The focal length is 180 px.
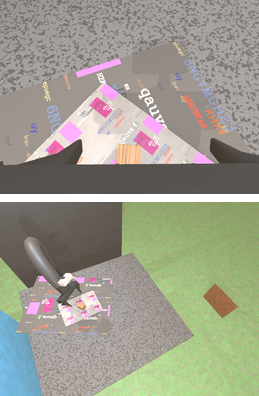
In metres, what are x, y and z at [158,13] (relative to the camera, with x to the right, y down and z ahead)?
(0.061, -0.179, 0.385)

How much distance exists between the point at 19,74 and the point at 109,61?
160 mm

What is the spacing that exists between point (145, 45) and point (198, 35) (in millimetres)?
111

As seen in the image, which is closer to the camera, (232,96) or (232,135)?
(232,135)

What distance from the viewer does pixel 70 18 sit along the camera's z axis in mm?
377

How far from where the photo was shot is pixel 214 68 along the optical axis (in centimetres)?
32.8

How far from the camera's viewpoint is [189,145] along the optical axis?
0.258 metres

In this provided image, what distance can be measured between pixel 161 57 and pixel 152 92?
7.5 cm

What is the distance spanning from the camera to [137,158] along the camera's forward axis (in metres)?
0.219

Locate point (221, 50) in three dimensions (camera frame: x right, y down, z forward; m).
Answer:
(0.176, -0.090, 0.345)

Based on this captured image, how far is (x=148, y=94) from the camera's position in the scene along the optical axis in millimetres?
302

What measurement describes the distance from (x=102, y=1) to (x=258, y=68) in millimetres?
344

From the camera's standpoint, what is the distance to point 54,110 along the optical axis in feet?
0.945

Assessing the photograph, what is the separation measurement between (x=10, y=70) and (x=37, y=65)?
1.92 inches

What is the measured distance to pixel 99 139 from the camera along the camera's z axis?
0.260m

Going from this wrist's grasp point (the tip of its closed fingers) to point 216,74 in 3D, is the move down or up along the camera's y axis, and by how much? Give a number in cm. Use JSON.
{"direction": "up", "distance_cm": 7.6}

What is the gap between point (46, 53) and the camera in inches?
13.31

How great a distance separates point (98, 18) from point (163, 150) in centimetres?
29.4

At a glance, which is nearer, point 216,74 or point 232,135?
point 232,135

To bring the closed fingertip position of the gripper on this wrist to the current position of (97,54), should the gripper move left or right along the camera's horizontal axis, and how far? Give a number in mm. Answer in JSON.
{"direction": "left", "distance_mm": 72}

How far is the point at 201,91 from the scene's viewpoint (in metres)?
0.305

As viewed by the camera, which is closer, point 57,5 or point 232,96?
point 232,96

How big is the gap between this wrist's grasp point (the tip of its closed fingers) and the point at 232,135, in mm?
200

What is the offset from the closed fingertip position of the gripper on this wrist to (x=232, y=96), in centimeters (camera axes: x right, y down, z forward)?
(16.1, -3.7, 16.6)

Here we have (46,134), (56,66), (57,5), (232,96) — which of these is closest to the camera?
(46,134)

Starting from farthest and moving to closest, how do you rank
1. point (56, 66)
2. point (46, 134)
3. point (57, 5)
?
point (57, 5)
point (56, 66)
point (46, 134)

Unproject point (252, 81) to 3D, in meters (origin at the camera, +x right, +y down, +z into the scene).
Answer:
(0.217, -0.028, 0.317)
